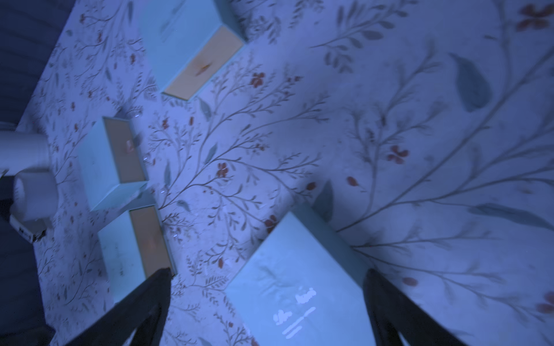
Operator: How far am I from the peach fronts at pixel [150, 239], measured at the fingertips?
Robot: 206 mm
